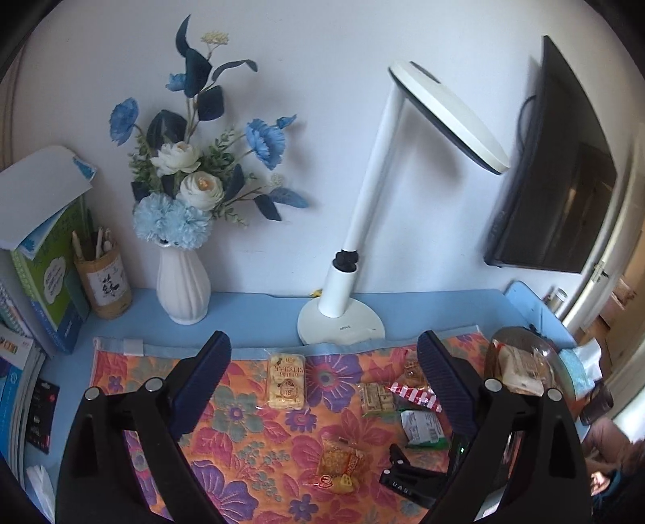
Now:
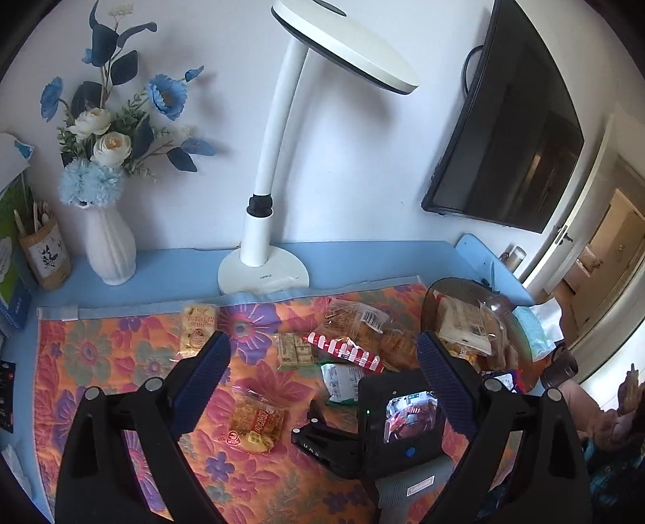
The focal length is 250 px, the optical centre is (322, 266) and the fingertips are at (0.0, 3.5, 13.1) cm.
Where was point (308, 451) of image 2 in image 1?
[396, 489]
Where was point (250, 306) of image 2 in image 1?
[335, 357]
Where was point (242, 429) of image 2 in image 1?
[335, 473]
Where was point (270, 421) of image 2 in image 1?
[359, 464]
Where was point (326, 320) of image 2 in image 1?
[406, 370]
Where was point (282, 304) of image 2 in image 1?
[364, 355]
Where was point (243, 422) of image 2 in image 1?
[335, 467]
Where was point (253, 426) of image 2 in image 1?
[345, 470]
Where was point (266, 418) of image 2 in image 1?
[356, 462]
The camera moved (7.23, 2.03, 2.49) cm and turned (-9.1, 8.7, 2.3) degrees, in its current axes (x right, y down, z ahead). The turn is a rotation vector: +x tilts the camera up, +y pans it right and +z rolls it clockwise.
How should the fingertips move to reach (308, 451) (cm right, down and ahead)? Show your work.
Match in image 1: (396, 489)
Lens distortion: too large to triangulate
Estimated depth ≈ 19.5 cm
Right of the camera ≈ -1.4 cm
Down from the camera ≈ 18.2 cm
Offset = (right, down, depth) − fingertips = (-1.4, 18.2, 19.5) − (0.0, 3.5, 13.1) = (-1.4, 14.7, 6.4) cm
Between the fingers? no
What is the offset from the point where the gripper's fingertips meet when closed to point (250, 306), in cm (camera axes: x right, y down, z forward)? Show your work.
Match in image 1: (335, 357)
Lens distortion: too large to triangulate
Estimated depth ≈ 35.0 cm
Right of the camera ≈ -10.5 cm
Down from the camera ≈ 5.9 cm
Offset = (right, down, depth) − fingertips = (-10.5, 5.9, 35.0) − (0.0, 3.5, 13.1) = (-10.5, 2.4, 21.9) cm
Between the fingers? no
